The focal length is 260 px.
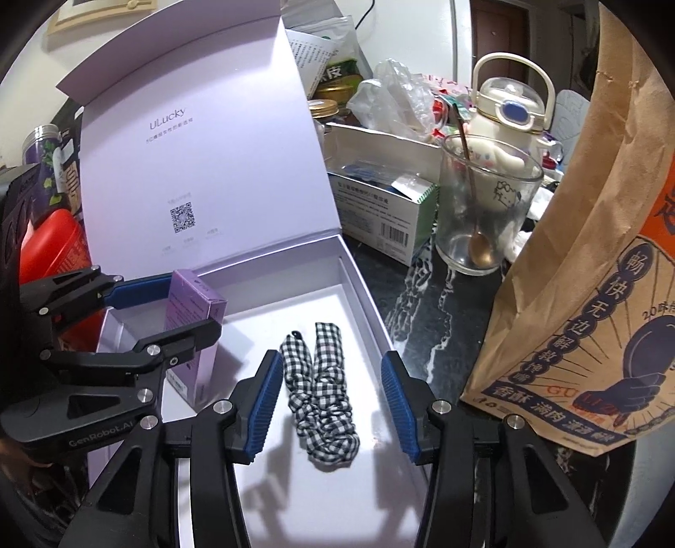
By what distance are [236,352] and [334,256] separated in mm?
110

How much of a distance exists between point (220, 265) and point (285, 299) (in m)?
0.065

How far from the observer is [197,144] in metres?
0.153

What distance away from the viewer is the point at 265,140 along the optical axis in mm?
160

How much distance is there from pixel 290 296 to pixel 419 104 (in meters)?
0.237

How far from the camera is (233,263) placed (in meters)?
0.179

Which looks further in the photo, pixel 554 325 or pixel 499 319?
pixel 499 319

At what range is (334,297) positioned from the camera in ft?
0.706

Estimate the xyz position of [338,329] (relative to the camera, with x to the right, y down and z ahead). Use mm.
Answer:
(4, 30, 185)

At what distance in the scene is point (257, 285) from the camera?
19.9cm

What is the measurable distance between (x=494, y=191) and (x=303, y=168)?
136mm

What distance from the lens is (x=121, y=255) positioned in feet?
0.533

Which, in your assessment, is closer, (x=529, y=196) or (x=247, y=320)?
(x=529, y=196)

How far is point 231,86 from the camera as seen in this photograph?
0.479 feet

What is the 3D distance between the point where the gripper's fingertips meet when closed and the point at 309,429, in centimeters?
4.8

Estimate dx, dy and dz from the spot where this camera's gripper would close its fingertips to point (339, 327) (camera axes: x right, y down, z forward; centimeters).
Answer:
(0.4, -0.6, 6.9)

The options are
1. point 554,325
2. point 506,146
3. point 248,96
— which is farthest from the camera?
point 506,146

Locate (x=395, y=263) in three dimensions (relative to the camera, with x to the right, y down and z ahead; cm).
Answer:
(5.9, -2.3, 23.7)

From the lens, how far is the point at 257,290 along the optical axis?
203 millimetres

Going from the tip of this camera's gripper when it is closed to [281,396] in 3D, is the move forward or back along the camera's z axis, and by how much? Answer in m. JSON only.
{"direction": "forward", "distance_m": 0.040}

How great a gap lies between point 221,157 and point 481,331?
24.0cm

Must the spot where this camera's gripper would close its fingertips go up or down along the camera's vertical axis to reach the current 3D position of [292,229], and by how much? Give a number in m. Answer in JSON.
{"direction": "up", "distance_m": 0.078}

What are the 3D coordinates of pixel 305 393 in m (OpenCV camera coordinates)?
(-0.017, 0.064, 0.146)

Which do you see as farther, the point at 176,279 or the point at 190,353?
the point at 176,279

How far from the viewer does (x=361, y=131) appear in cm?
19.0

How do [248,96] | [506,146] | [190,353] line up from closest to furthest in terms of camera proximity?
1. [190,353]
2. [248,96]
3. [506,146]

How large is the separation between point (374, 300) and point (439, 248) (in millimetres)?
83
